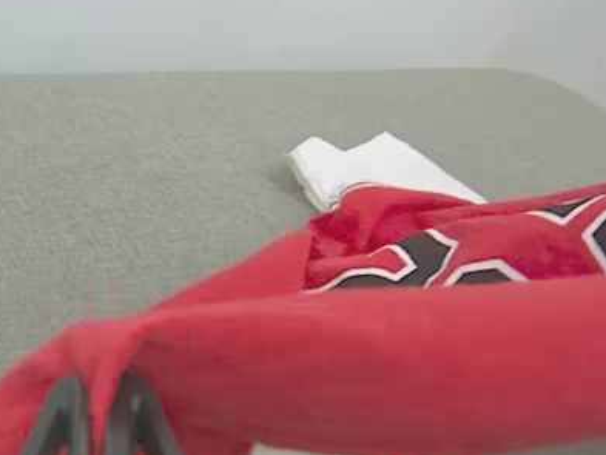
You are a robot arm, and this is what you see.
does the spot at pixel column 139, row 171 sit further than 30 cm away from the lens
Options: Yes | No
Yes

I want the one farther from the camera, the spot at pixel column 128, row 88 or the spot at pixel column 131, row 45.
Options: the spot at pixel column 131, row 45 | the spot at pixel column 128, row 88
the spot at pixel column 131, row 45

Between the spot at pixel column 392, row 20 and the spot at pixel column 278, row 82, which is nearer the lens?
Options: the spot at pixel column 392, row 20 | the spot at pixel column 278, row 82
the spot at pixel column 278, row 82

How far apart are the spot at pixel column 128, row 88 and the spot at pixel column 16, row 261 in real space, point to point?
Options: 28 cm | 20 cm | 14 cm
20 cm

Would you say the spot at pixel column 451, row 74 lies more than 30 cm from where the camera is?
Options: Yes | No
Yes

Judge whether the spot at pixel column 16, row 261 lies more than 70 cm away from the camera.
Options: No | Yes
No

